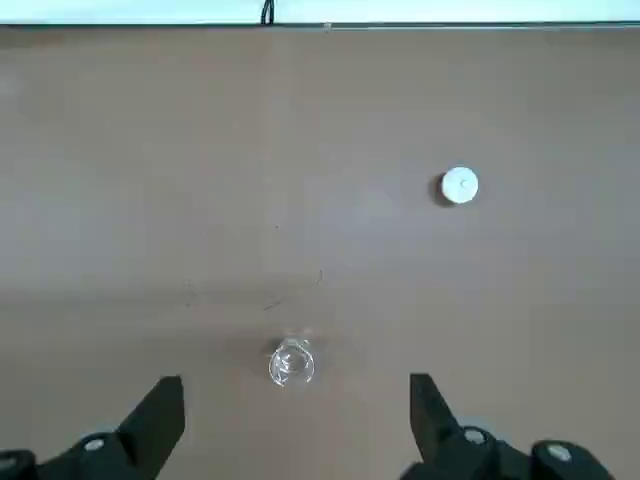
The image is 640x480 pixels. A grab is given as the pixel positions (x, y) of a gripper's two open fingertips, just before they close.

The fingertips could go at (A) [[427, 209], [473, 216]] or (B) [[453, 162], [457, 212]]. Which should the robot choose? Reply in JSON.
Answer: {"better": "B", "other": "slips"}

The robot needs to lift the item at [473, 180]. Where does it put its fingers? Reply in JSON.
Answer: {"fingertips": [[443, 166], [462, 209]]}

